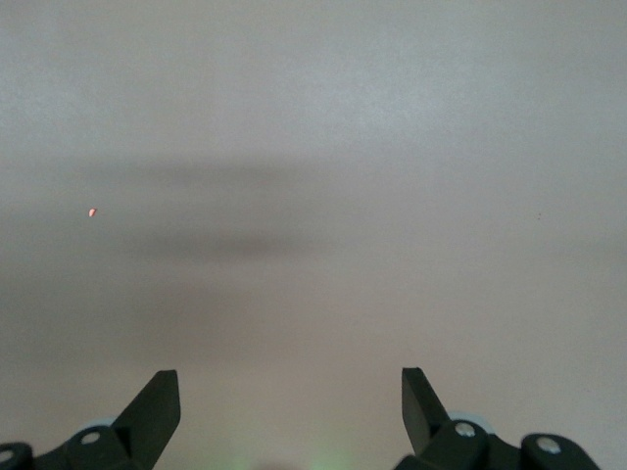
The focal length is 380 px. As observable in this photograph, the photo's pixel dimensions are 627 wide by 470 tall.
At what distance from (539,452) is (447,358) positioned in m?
0.56

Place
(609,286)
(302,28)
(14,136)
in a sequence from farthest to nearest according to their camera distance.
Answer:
(609,286) → (14,136) → (302,28)

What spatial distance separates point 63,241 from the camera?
562 mm

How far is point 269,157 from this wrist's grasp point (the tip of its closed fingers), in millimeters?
407

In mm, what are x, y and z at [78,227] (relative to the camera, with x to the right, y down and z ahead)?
(-351, -13, 556)

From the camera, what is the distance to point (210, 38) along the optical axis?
0.49m

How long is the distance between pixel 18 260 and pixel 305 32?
537 millimetres

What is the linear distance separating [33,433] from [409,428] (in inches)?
30.67

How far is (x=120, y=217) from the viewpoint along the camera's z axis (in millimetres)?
552

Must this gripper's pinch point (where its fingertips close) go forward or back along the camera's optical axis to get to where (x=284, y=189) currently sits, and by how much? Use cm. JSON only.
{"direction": "forward", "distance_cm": 37.7}

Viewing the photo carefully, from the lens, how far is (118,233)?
0.56 meters

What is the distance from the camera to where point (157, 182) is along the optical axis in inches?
21.21

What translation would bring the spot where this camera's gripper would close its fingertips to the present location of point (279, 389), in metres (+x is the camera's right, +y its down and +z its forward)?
(-0.049, 0.193, 0.462)

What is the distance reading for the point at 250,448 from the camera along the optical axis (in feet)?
2.15

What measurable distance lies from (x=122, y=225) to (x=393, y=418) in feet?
1.75

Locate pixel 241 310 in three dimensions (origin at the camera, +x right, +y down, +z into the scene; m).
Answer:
(-0.116, 0.116, 0.590)

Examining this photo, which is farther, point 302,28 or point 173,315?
point 173,315

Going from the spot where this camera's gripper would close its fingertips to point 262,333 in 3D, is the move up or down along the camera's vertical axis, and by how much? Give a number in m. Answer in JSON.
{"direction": "down", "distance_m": 0.094}

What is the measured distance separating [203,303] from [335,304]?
0.672 ft

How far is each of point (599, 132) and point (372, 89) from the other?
0.32m

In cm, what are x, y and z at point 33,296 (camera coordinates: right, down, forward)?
(-43.9, 9.3, 58.4)

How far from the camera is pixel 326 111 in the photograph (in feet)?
1.68

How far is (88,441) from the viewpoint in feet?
0.33

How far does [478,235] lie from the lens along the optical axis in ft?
1.83

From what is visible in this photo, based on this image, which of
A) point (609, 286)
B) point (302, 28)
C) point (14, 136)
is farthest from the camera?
point (609, 286)

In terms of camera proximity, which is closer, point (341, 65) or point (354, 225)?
point (341, 65)

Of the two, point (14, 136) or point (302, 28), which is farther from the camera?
point (14, 136)
